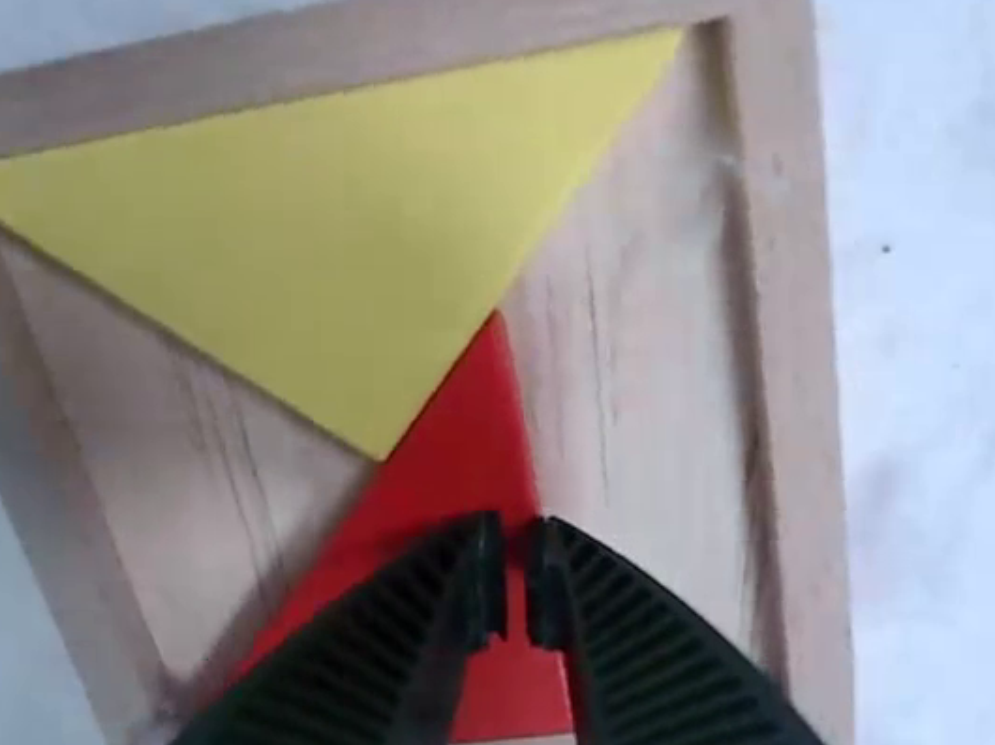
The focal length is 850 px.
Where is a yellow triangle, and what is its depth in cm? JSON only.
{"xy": [338, 254], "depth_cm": 12.4}
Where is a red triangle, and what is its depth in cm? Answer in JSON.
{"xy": [468, 458], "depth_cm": 13.4}
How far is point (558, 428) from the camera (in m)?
0.140
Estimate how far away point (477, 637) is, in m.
0.121
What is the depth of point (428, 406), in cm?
13.1
